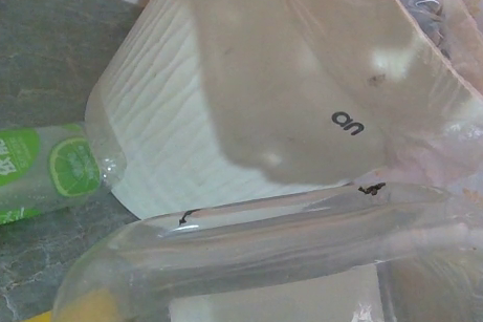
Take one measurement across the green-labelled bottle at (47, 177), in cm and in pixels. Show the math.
Real size ≈ 5.9 cm
Edge pixels: (43, 128), (50, 210)
Apparent size = √((50 - 43)² + (210 - 128)²) = 82 px
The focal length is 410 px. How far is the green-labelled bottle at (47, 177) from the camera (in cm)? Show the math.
Distance from the camera = focal length × real size / apparent size = 410 × 5.9 / 82 = 29.5 cm
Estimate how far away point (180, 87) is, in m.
0.283
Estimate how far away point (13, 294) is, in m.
0.284
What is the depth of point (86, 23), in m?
0.439
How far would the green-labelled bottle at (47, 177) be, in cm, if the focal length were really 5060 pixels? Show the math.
Distance from the camera = focal length × real size / apparent size = 5060 × 5.9 / 82 = 364.1 cm
